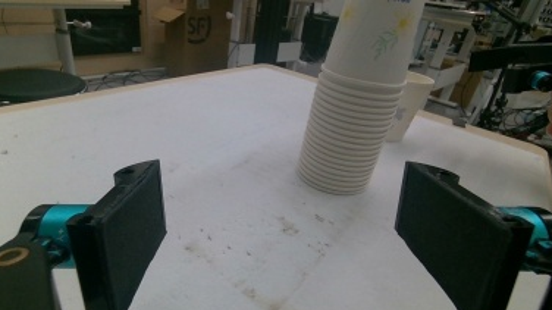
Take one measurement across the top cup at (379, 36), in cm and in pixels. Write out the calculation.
Physical size ≈ 5.7 cm
Edges: (338, 26), (412, 45)
Size in the image = √((412 - 338)² + (45 - 26)²) = 76 px
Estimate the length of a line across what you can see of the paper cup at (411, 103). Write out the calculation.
Physical size ≈ 8.9 cm
Edges: (399, 140), (422, 75)
Size in the image = √((422 - 399)² + (140 - 75)²) = 69 px
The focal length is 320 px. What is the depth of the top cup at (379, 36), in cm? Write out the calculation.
Distance from the camera = focal length × physical size / size in the image = 320 × 5.7 / 76 = 24.0 cm
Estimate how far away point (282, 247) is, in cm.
22.7
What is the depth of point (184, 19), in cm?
234.2
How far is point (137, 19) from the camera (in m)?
2.533
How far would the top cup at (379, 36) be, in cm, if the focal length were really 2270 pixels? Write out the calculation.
Distance from the camera = focal length × physical size / size in the image = 2270 × 5.7 / 76 = 170.2 cm
